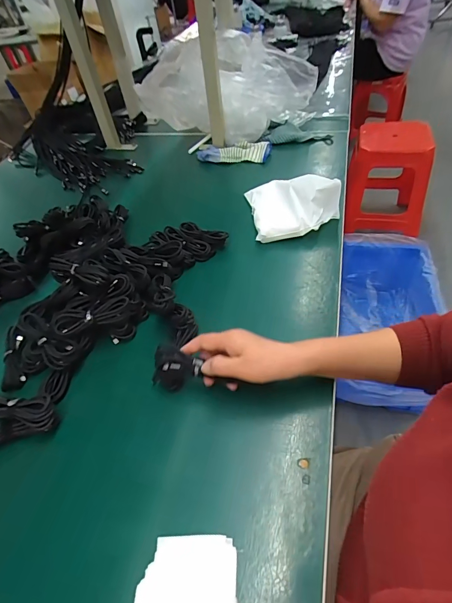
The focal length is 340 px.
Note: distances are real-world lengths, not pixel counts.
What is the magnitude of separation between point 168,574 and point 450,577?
0.808ft

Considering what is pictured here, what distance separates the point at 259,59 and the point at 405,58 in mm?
1539

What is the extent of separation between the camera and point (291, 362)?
1.263 feet

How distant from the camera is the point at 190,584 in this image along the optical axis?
1.021ft

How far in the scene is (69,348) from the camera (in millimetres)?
472

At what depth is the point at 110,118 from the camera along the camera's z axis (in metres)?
0.947

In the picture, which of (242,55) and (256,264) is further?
(242,55)

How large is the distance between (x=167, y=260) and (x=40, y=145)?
0.704 meters

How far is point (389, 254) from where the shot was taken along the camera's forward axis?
1.412 m

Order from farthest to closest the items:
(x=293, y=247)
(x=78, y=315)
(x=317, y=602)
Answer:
(x=293, y=247), (x=78, y=315), (x=317, y=602)

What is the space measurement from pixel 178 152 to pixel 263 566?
92.8 cm

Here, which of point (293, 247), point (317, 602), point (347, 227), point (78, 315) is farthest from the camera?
point (347, 227)

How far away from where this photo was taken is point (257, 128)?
89.9cm

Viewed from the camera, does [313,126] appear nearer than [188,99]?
No

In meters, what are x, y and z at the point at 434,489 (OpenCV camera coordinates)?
(0.131, 0.118, 0.211)

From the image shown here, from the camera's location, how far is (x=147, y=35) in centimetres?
156.2

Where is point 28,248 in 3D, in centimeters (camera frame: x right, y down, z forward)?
(-38.1, -10.3, 65.0)

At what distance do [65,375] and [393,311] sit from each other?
4.434ft

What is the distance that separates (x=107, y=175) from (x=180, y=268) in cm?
45.3

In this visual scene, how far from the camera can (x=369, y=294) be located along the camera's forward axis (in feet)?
4.992

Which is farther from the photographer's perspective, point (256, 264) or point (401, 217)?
point (401, 217)

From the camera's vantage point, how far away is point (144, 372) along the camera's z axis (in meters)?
0.480

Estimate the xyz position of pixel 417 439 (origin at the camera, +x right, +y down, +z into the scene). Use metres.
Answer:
(0.137, 0.099, 0.242)
